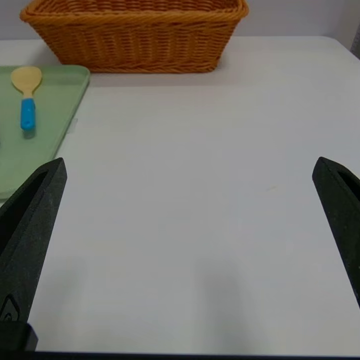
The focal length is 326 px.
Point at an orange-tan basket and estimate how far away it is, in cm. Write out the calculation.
Location: (138, 35)
Edge pixels: (40, 36), (230, 36)
Size in the image = 230 − 40 = 190 px
True size ≈ 24.6 cm
Depth = focal length × true size / size in the image = 326 × 24.6 / 190 = 42.2 cm
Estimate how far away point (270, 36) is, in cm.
58.2
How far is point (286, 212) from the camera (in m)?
0.259
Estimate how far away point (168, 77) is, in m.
0.449
